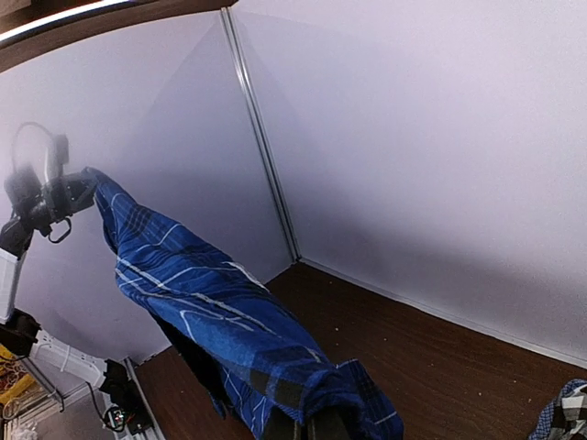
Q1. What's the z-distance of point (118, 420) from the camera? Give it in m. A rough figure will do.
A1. 0.61 m

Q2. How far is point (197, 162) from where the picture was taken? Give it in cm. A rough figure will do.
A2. 90 cm

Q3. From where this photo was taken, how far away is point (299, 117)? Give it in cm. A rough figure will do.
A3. 87 cm

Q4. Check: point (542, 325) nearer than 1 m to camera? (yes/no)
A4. Yes

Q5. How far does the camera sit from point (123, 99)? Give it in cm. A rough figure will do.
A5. 71 cm

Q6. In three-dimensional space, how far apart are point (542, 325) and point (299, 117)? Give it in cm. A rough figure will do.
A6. 84 cm

